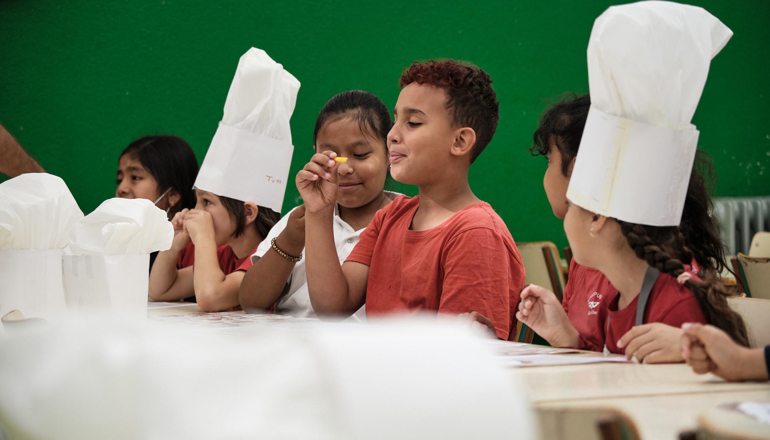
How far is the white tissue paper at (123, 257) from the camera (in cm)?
271.8
